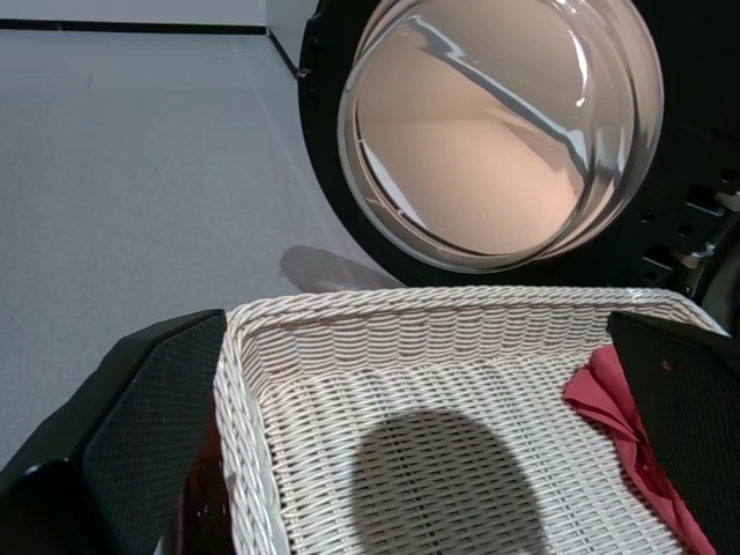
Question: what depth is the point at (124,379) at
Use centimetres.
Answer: 7.2 centimeters

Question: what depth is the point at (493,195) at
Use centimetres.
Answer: 42.2 centimeters

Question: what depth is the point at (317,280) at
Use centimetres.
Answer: 85.3 centimeters

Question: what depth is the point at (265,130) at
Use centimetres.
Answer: 119.4 centimeters

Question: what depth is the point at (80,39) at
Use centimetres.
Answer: 141.3 centimeters

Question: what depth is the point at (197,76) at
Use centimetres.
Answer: 134.2 centimeters

